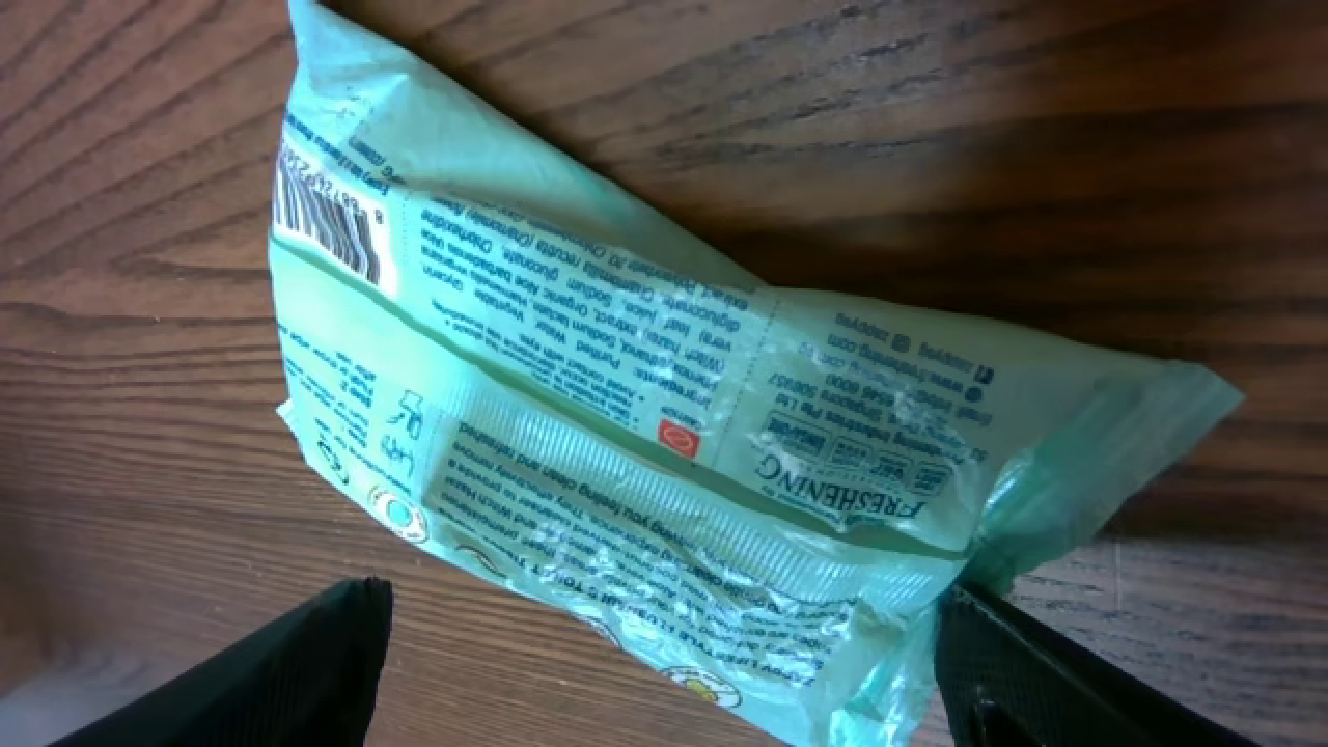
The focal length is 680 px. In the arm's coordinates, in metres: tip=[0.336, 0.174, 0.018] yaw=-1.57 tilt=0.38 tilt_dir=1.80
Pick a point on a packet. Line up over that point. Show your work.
Packet: pixel (665, 457)
Spot straight below the gripper: (656, 617)
Gap right in the picture: about 0.000 m
Gap up in the picture: about 0.025 m
Picture right, in the arm's axes = (cos(yaw), sin(yaw)) = (cos(-1.57), sin(-1.57)) = (0.001, -1.000)
Picture up, in the arm's axes = (-sin(yaw), cos(yaw)) = (1.000, 0.001)
Move = gap right * picture right + gap up * picture up = 0.000 * (0.001, -1.000) + 0.025 * (1.000, 0.001) = (0.025, 0.000) m
Goal = tip + move = (0.336, 0.174) + (0.025, 0.000) = (0.361, 0.174) m
Length of the move = sqrt(0.025^2 + 0.000^2) = 0.025 m
Lined up before moving (within 0.02 m)? 0.025 >= 0.02, so no
